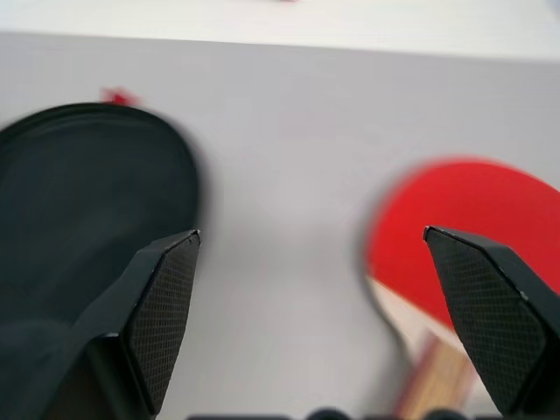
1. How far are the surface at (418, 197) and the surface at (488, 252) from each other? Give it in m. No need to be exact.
0.20 m.
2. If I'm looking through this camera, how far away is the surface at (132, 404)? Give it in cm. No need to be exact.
7 cm.
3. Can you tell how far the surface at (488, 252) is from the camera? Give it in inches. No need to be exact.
3 in.
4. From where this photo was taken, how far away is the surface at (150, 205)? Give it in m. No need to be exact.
0.24 m.
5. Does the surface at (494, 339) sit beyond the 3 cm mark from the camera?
Yes.
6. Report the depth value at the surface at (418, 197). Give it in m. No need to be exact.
0.27 m.
